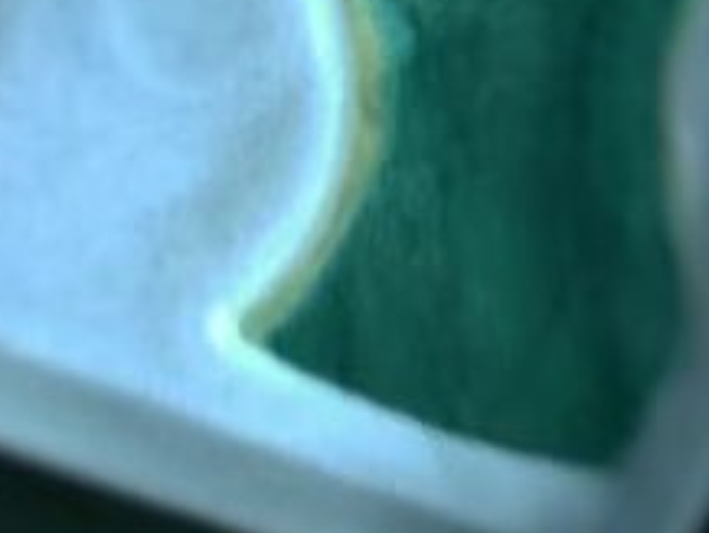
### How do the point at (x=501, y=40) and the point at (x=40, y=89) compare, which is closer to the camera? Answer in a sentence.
For the point at (x=501, y=40) versus the point at (x=40, y=89), closer to the camera is the point at (x=501, y=40).

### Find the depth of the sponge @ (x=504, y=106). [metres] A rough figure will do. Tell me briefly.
The sponge @ (x=504, y=106) is at a depth of 0.16 m.

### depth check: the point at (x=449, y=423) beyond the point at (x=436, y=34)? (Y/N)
Y

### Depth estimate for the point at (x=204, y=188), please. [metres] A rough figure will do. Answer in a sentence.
Looking through the camera, the point at (x=204, y=188) is about 0.19 m away.

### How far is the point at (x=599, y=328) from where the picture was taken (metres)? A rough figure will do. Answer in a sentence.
The range from the camera to the point at (x=599, y=328) is 0.18 m.

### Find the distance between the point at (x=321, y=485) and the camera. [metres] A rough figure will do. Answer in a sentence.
Seen from the camera, the point at (x=321, y=485) lies at a depth of 0.20 m.

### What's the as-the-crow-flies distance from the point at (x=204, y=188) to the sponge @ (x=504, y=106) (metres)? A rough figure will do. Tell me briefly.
The point at (x=204, y=188) and the sponge @ (x=504, y=106) are 0.06 m apart.

